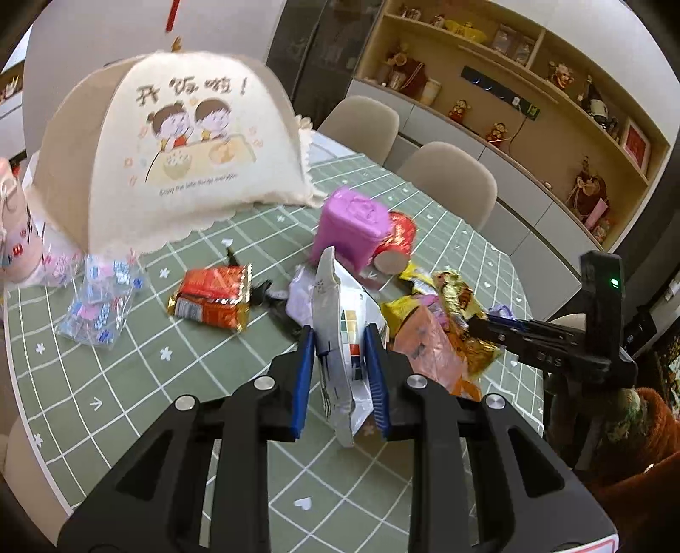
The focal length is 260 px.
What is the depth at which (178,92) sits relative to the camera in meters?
0.25

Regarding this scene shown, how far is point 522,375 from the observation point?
1.111 feet

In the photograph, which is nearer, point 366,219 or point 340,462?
point 340,462

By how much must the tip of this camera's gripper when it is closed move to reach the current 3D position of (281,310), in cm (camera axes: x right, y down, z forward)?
(-6.3, 0.7, 15.7)

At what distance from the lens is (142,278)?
247 millimetres

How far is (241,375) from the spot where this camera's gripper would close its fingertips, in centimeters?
14.6

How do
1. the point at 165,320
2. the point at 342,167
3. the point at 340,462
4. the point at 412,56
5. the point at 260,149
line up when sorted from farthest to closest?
the point at 412,56, the point at 342,167, the point at 260,149, the point at 165,320, the point at 340,462

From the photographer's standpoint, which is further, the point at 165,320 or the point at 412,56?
the point at 412,56

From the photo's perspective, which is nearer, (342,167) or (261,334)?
(261,334)

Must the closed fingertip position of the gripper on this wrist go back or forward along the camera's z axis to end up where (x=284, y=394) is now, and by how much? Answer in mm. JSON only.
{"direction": "back", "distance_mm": 56}

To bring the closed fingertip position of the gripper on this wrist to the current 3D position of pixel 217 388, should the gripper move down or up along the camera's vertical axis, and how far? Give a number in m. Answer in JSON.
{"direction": "down", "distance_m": 0.072}

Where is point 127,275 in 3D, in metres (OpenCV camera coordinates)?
(-0.243, 0.003, 0.229)

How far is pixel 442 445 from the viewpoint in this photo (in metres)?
0.05

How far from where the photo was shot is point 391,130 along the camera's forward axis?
103.3 cm

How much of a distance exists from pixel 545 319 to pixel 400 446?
4.606ft

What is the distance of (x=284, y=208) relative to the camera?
42.7 cm

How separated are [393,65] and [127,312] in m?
1.71

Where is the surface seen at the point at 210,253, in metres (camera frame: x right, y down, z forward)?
(-0.166, -0.026, 0.310)

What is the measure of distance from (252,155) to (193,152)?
9.5 centimetres

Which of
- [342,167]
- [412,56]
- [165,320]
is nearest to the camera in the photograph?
[165,320]

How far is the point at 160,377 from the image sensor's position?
0.621 feet

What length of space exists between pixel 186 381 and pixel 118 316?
0.11 m

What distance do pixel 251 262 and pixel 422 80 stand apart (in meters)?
1.56

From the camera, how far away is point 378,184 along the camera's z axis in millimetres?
616

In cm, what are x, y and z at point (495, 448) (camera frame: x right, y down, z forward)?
(4.0, 4.5, 4.6)

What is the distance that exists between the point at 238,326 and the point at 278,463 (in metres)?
0.14

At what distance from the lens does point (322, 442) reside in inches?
8.08
